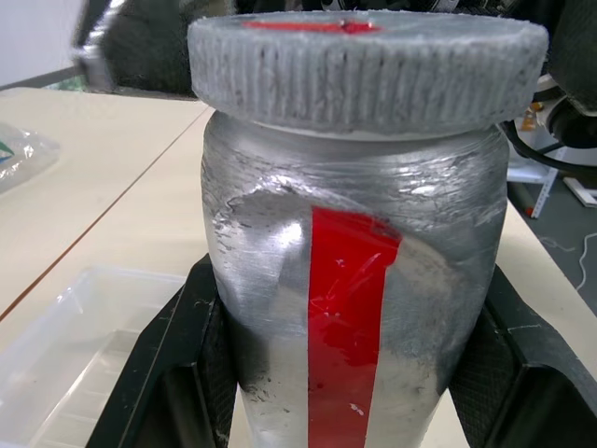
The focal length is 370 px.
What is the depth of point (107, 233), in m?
0.31
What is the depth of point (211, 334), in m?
0.06
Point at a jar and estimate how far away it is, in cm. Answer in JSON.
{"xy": [350, 309], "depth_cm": 5.6}
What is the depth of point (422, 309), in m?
0.06
